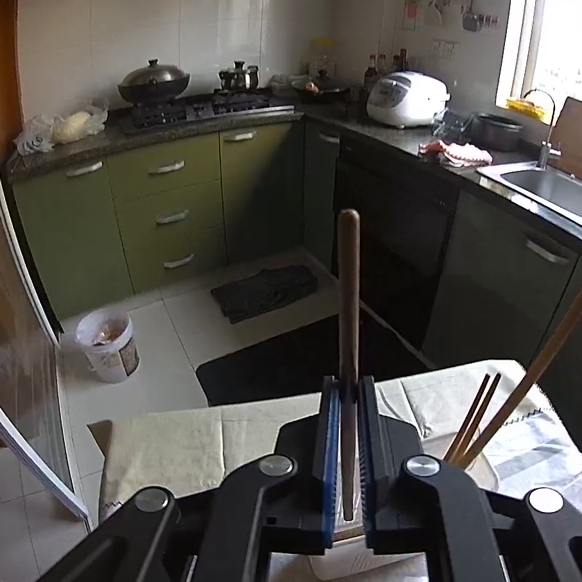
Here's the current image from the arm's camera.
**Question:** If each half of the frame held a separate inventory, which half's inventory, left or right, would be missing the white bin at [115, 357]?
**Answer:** Right.

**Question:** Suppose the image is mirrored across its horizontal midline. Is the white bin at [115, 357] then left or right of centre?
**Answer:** Left.

